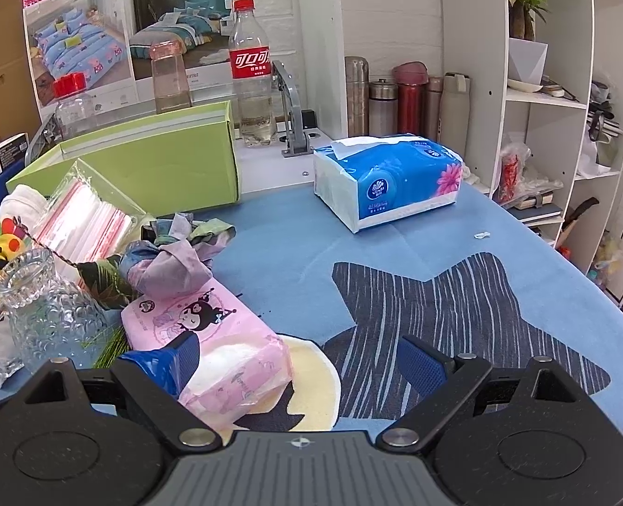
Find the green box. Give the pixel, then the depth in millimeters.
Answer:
[151, 167], 319 millimeters

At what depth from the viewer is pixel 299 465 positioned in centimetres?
4.9

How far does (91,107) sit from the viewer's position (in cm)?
42.5

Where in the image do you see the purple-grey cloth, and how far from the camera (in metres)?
[174,264], 0.192 metres

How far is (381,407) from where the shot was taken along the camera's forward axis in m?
0.179

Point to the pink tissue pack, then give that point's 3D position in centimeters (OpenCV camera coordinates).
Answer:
(211, 343), at (-5.5, 5.0, 18.2)

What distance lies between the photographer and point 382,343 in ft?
0.712

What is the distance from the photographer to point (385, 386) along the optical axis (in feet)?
0.623

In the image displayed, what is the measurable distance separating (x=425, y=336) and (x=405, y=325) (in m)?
0.017

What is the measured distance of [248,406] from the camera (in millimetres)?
175

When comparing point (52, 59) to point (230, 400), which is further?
point (52, 59)

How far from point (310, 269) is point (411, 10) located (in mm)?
632

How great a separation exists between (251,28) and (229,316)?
0.432 metres

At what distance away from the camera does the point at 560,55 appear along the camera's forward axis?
22.94 inches

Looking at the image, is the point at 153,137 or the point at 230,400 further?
the point at 153,137

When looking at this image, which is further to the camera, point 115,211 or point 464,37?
point 464,37

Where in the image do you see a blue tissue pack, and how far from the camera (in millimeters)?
(388, 178), 300 millimeters

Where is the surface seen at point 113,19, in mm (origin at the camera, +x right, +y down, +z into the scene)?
(-345, -412, 431)

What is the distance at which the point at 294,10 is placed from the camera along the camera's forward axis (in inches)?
21.04

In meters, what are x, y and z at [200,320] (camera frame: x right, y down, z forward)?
(-0.067, 0.041, 0.200)

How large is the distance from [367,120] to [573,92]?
0.540 meters
